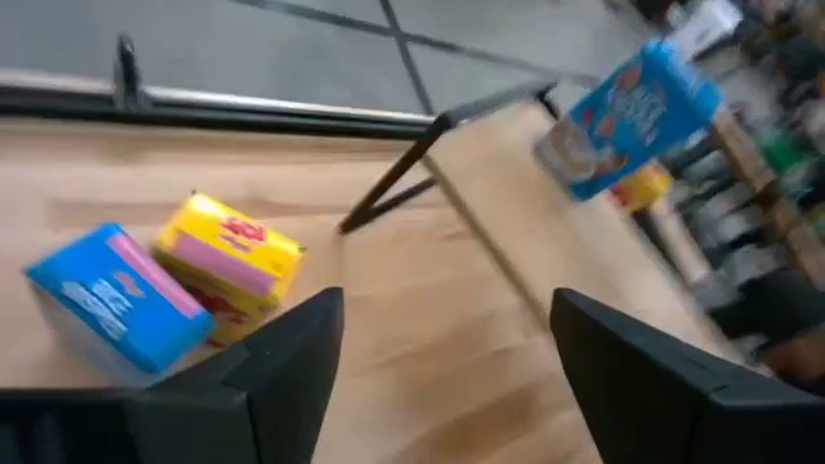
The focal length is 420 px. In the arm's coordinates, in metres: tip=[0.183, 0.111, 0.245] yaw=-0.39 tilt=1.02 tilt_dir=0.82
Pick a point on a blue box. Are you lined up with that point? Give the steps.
Blue box: at (115, 299)
Spot straight below the gripper: (250, 432)
Offset right in the picture ≈ -0.093 m
Offset up in the picture ≈ 0.036 m
Picture right, in the arm's axes = (cos(yaw), sin(yaw)) = (cos(-0.39), sin(-0.39)) = (0.925, -0.380)
Picture up, in the arm's axes = (-sin(yaw), cos(yaw)) = (0.380, 0.925)
Move = offset right · picture right + offset up · picture up = -0.093 · (0.925, -0.380) + 0.036 · (0.380, 0.925) = (-0.072, 0.069) m
Target = tip + move = (0.183, 0.111) + (-0.072, 0.069) = (0.111, 0.180) m
Distance to move = √((-0.072)² + 0.069²) = 0.100 m
Lined up (within 0.02 m)? 0.100 ≥ 0.02, so no
